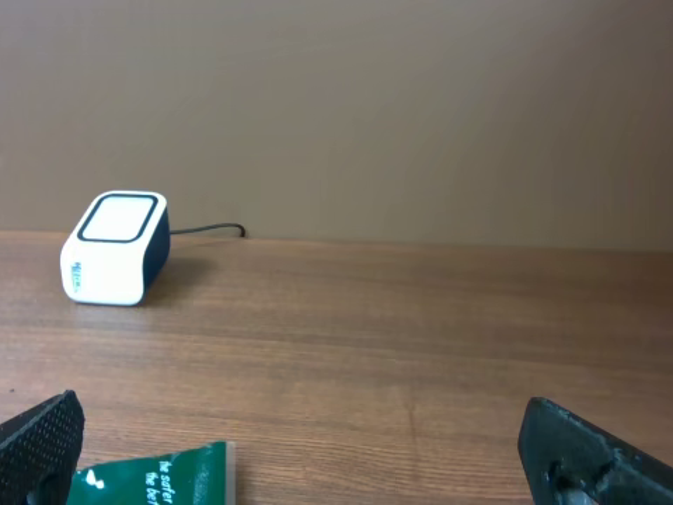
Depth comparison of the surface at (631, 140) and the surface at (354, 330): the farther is the surface at (631, 140).
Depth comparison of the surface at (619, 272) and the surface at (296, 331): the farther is the surface at (619, 272).
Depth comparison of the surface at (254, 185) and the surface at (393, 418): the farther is the surface at (254, 185).
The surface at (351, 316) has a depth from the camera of 18.1 in.
